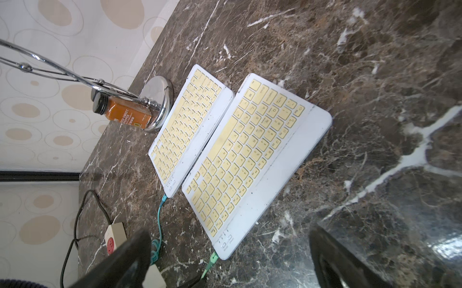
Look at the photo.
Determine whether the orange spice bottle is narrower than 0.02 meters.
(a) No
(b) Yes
a
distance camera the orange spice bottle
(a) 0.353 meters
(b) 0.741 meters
a
